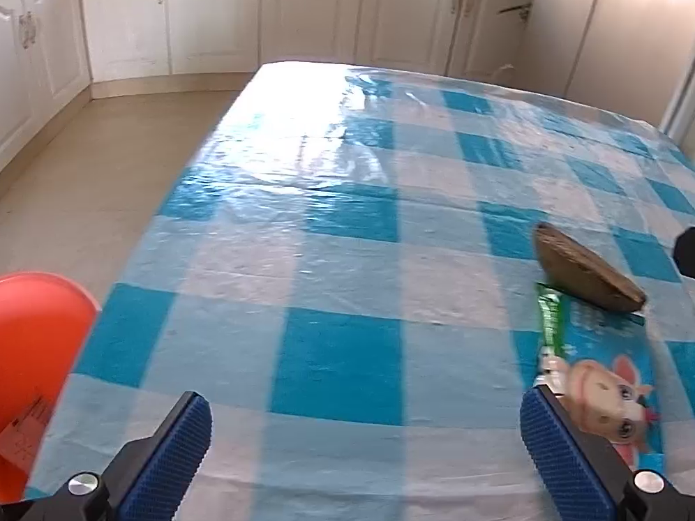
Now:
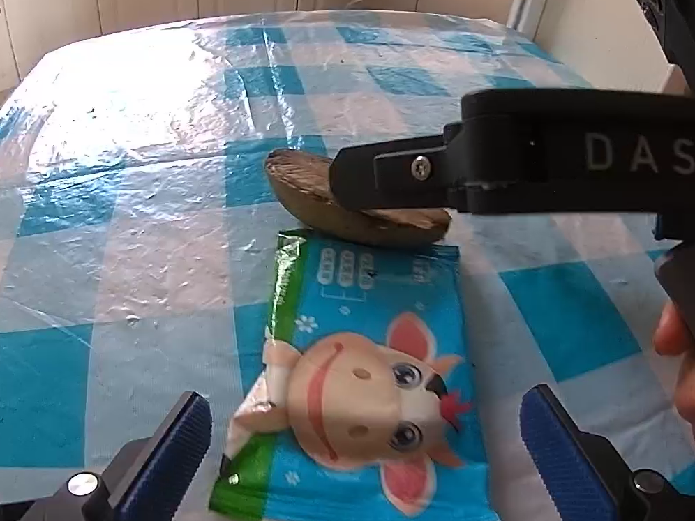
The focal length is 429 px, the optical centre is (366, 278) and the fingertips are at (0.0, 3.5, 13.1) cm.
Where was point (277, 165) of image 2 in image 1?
[546, 235]
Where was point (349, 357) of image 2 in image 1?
[595, 375]
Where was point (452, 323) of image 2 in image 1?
[647, 366]
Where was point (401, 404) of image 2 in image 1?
[624, 408]
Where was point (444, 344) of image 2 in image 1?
[644, 378]
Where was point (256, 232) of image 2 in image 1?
[517, 280]
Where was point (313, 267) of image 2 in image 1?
[568, 313]
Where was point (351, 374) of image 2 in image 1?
[597, 385]
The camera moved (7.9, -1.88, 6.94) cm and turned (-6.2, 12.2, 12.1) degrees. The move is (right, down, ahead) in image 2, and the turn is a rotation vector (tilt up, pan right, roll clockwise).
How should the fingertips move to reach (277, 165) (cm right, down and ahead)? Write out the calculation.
In image 1: (546, 235)
Lens distortion: too large to triangulate
Depth: about 17.0 cm
Right of the camera: about -3.7 cm
Down from the camera: about -4.7 cm
From the fingertips = (right, down, depth) - fingertips = (-3.7, -4.7, 17.0) - (0.0, 3.5, 13.1) = (-3.7, -8.2, 3.9) cm
Would the fingertips close on that exact spot? no
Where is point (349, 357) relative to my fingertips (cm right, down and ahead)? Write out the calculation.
In image 1: (595, 375)
Lens distortion: too large to triangulate
Depth: about 13.2 cm
Right of the camera = (x - centre x) * depth / focal length = (349 - 366) * 13.2 / 429 = -0.5 cm
Down from the camera = (y - centre y) * depth / focal length = (357 - 278) * 13.2 / 429 = 2.4 cm
From the fingertips = (right, down, depth) - fingertips = (-0.5, 2.4, 13.2) - (0.0, 3.5, 13.1) = (-0.5, -1.1, 0.1) cm
Would the fingertips close on that exact spot? yes
